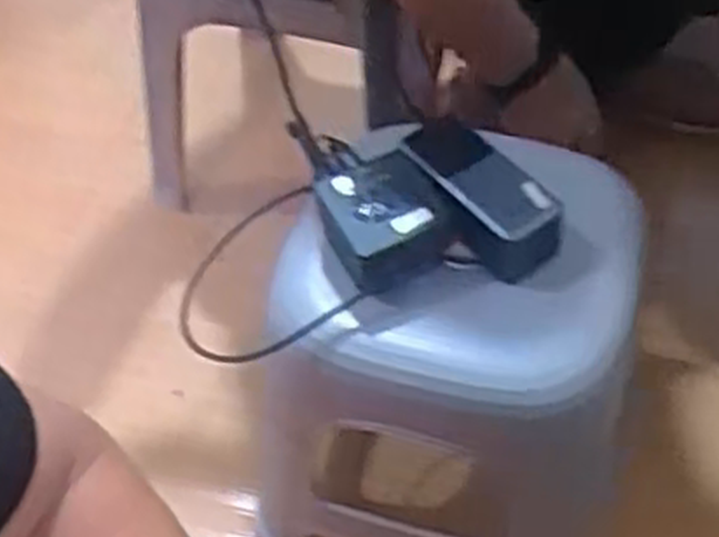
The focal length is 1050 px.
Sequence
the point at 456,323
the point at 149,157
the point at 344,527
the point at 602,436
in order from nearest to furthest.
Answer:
the point at 456,323
the point at 344,527
the point at 602,436
the point at 149,157

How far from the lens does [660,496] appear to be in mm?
956

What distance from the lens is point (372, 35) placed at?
0.87 meters

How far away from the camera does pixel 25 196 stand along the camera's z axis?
4.114ft

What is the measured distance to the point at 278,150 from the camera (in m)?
1.34

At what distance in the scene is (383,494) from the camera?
36.17 inches

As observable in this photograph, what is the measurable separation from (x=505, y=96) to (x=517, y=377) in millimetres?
327

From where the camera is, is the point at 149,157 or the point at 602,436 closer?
the point at 602,436

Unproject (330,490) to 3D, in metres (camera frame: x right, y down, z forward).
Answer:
(-0.022, 0.173, 0.817)

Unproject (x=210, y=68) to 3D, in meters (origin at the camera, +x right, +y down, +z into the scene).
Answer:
(-0.186, -0.249, 1.319)

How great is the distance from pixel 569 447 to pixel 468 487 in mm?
118

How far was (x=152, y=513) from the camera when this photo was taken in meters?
0.34

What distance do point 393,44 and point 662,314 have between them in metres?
0.48

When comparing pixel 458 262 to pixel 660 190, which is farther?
pixel 660 190

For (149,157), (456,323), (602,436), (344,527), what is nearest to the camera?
(456,323)

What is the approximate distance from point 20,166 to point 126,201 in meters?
0.18

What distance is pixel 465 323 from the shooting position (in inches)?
28.98

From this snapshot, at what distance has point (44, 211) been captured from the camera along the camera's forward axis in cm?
123.7

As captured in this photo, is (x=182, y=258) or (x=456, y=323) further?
(x=182, y=258)

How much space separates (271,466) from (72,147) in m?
0.54

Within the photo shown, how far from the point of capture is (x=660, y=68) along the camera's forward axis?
1.32m

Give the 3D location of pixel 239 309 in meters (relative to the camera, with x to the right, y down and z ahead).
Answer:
(-0.122, 0.042, 1.078)

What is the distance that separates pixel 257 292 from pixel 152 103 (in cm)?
23.3
